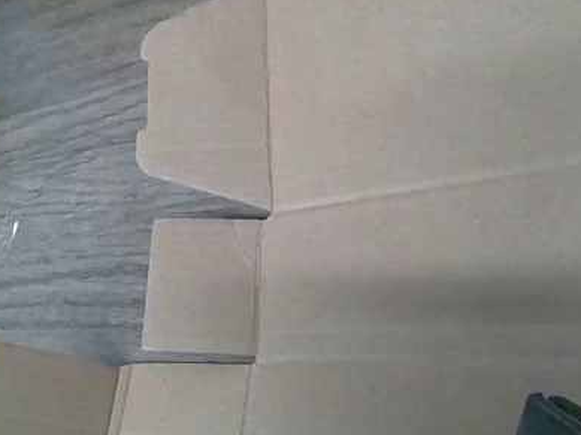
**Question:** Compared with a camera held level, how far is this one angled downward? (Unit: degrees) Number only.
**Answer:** 51

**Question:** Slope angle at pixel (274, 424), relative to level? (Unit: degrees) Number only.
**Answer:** 0

